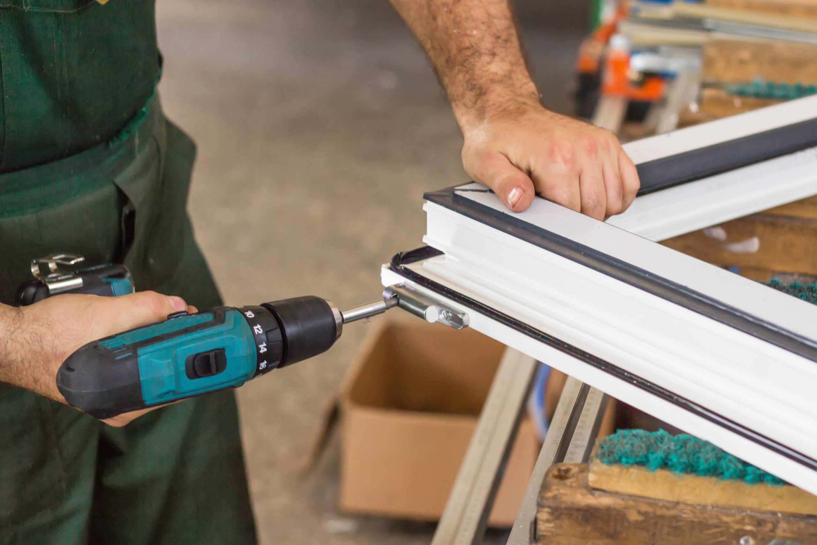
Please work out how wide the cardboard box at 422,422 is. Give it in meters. 0.35 m
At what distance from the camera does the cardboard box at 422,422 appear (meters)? 1.94 m
